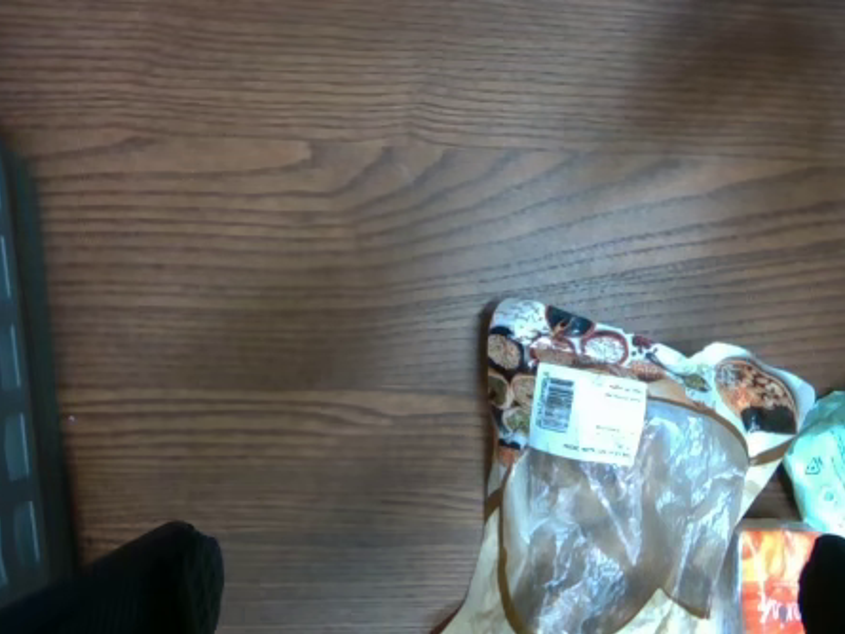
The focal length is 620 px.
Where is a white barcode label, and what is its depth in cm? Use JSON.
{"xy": [589, 407], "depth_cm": 27.0}
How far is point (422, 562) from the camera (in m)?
0.313
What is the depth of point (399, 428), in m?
0.309
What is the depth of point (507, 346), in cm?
27.6
